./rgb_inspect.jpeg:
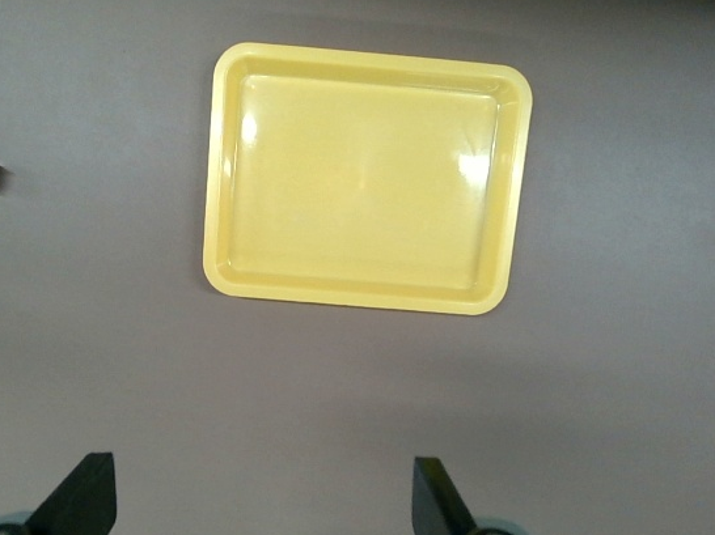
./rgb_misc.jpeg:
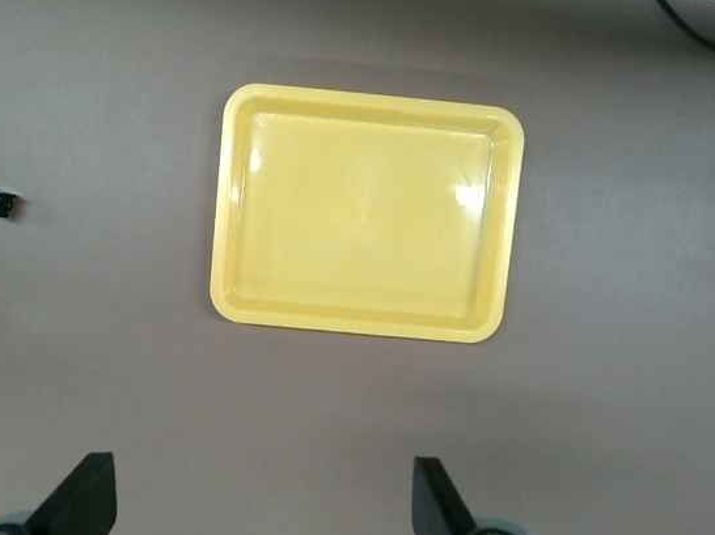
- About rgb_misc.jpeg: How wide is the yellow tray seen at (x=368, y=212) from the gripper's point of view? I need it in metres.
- roughly 0.336 metres
